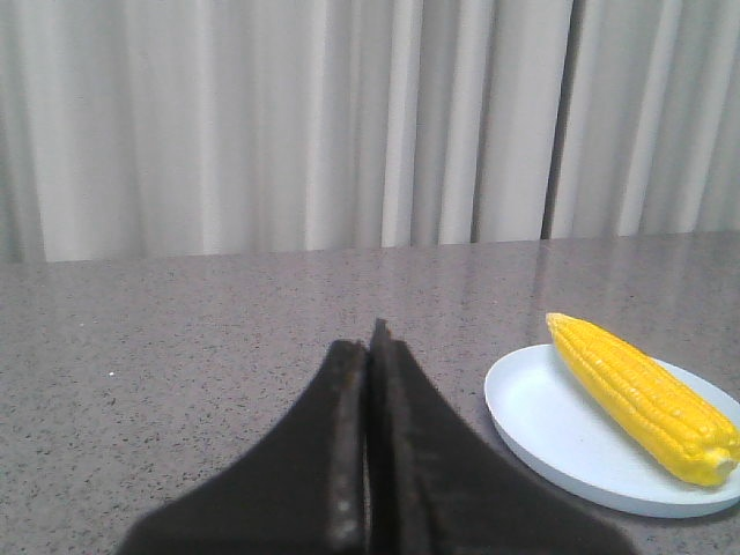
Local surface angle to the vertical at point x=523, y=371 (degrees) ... 51 deg
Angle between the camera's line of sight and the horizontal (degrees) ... 22 deg
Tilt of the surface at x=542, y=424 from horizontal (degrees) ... 3 deg
